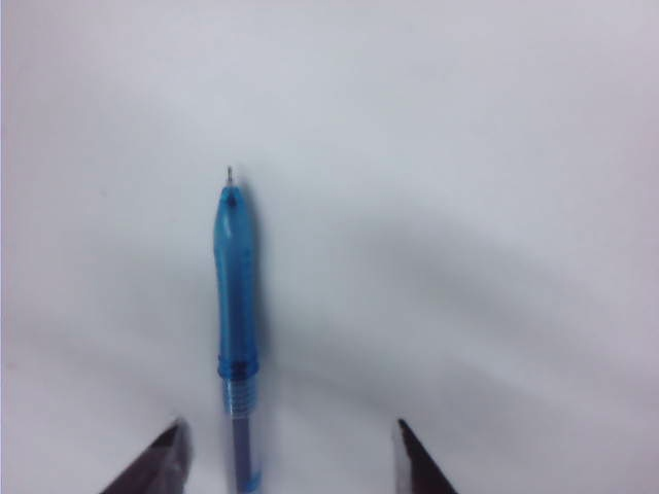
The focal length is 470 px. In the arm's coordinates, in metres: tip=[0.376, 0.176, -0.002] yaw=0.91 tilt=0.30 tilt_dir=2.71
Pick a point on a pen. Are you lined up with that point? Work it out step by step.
Pen: pixel (232, 237)
Spot straight below the gripper: (316, 338)
Offset right in the image ≈ -0.021 m
Offset up in the image ≈ 0.032 m
Image right, in the arm's axes = (cos(yaw), sin(yaw)) = (cos(0.91), sin(0.91)) = (0.614, 0.790)
Image up, in the arm's axes = (-sin(yaw), cos(yaw)) = (-0.790, 0.614)
Move = offset right × image right + offset up × image up = -0.021 × (0.614, 0.790) + 0.032 × (-0.790, 0.614) = (-0.038, 0.003) m
Target = tip + move = (0.376, 0.176) + (-0.038, 0.003) = (0.338, 0.179) m
Length of the move = √((-0.038)² + 0.003²) = 0.038 m
Lined up (within 0.02 m)? 0.038 ≥ 0.02, so no
